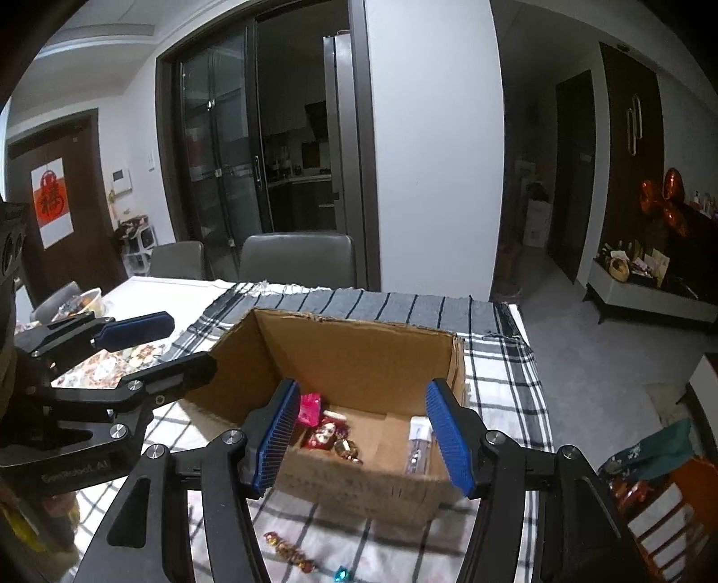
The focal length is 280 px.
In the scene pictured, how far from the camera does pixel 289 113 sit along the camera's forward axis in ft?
9.454

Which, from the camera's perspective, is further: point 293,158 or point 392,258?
point 293,158

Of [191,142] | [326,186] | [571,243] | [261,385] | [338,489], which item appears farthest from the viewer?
[326,186]

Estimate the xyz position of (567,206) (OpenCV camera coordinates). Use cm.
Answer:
(214.3, -107.4, 217.9)

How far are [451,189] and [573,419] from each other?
1268mm

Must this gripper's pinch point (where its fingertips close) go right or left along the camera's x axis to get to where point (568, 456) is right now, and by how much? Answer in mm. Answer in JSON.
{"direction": "right", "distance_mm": 64}

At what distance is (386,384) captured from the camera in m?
0.305

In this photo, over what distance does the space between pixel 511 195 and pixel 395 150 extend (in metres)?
2.471

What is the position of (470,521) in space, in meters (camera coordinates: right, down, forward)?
(0.112, 0.221, 0.209)

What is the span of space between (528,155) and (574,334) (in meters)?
2.361

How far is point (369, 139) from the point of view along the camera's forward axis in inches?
43.41

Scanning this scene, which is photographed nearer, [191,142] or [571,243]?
[191,142]

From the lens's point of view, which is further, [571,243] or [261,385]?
[571,243]

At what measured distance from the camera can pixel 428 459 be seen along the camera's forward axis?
0.882 ft

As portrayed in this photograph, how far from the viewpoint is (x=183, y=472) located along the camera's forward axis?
0.060 m

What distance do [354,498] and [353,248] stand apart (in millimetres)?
581

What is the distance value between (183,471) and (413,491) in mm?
138

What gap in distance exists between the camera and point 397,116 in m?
1.008

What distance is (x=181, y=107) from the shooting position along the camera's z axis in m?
1.227

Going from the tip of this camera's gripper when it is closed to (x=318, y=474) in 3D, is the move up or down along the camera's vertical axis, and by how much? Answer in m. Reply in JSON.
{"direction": "down", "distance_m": 0.079}

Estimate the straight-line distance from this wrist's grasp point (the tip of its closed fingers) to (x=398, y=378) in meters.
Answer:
0.174

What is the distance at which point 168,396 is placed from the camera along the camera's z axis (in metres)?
0.096

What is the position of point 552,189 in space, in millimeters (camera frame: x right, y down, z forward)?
(2219, -1400, 2468)

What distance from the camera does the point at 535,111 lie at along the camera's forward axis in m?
2.167

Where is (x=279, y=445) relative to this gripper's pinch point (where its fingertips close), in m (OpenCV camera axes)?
(-0.031, 0.012, -0.042)

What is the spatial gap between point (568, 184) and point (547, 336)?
183.7cm

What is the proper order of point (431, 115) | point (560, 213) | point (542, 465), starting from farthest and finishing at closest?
point (560, 213) → point (431, 115) → point (542, 465)
